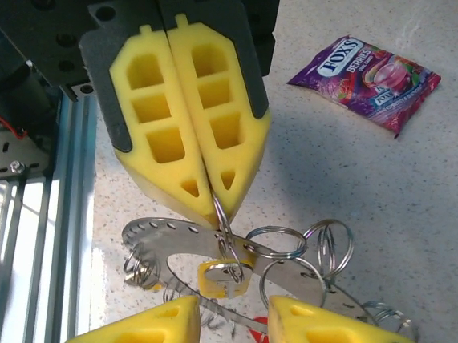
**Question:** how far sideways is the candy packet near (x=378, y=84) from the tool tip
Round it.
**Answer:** right: 19 cm

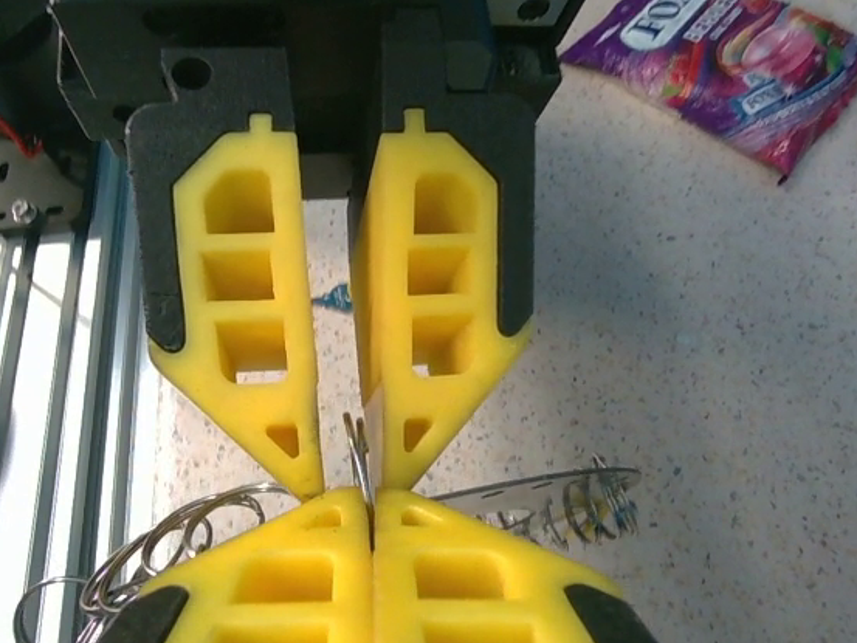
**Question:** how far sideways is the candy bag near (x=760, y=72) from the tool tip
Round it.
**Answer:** right: 24 cm

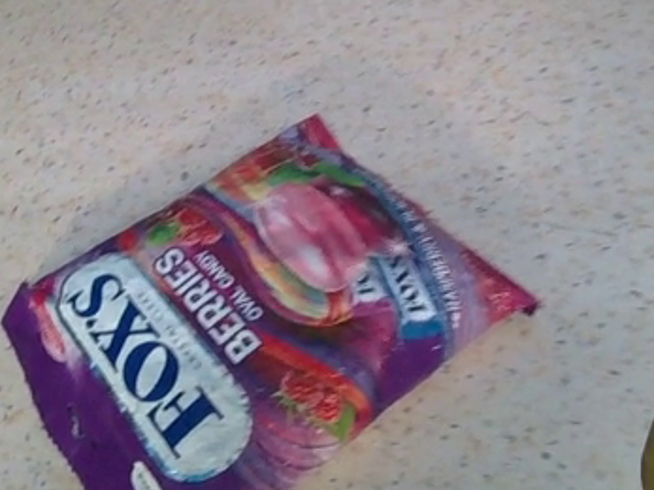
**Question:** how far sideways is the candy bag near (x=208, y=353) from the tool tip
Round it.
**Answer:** left: 2 cm

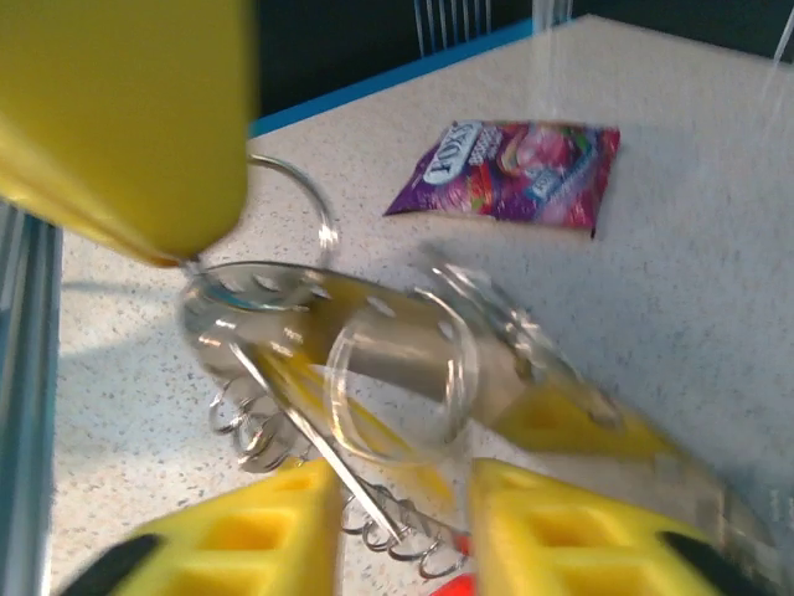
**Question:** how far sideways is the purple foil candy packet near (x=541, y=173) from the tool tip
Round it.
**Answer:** right: 10 cm

